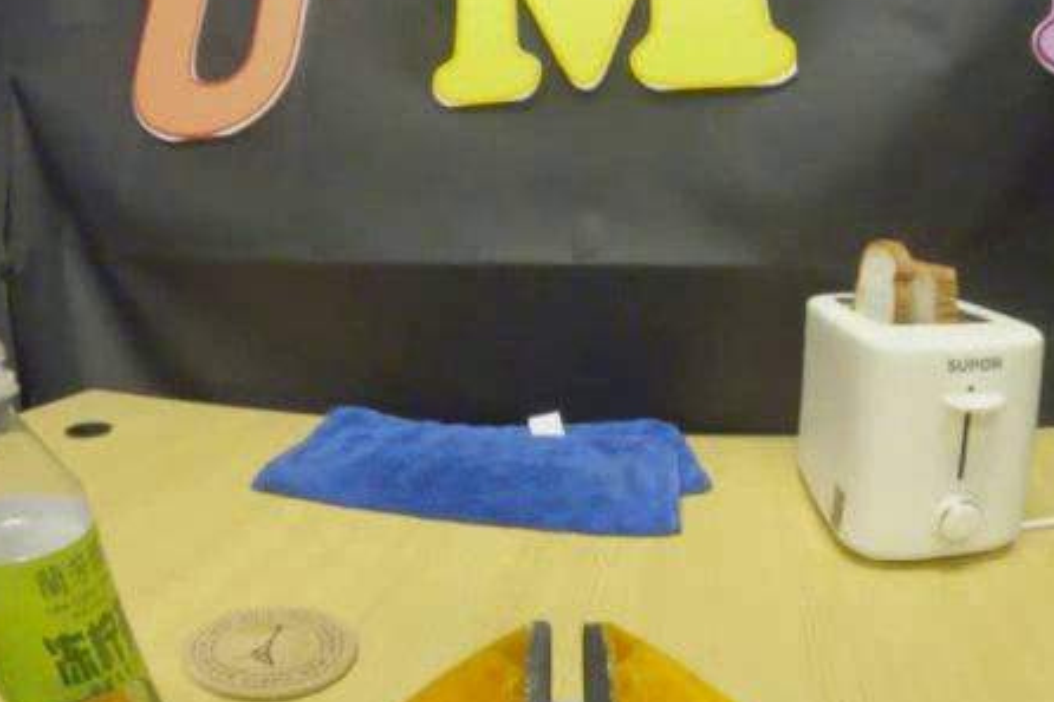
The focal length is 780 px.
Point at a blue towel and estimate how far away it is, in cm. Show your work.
Location: (478, 473)
Endpoints: (274, 459), (708, 482)
Size in the image = √((708 - 274)² + (482 - 459)²) = 435 px
Real size ≈ 37.3 cm
Distance from the camera = focal length · real size / size in the image = 780 · 37.3 / 435 = 66.9 cm
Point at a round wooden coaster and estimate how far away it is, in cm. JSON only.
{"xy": [270, 655], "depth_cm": 35.5}
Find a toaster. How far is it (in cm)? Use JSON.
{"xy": [922, 421], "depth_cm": 42.7}
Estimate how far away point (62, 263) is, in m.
1.07
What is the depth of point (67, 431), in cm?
78.7
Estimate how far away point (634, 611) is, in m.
0.42
